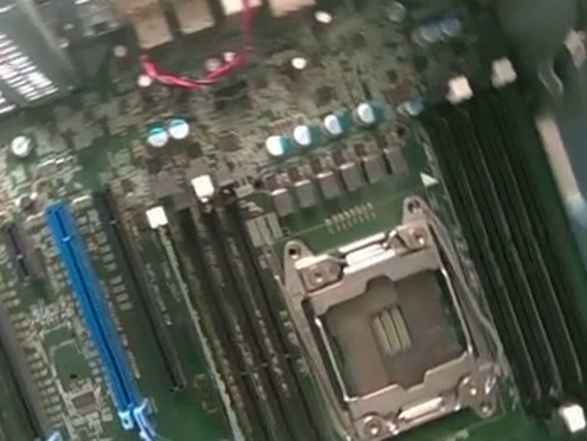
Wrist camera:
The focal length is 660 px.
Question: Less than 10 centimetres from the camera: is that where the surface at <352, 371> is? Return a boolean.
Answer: false

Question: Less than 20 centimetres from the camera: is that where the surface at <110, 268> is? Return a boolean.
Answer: false

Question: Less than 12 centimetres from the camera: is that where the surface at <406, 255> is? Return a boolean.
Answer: false

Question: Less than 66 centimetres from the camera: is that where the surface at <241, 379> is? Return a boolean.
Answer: true

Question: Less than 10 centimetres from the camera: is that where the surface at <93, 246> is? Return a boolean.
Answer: false

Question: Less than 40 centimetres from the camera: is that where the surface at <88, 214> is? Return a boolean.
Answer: true

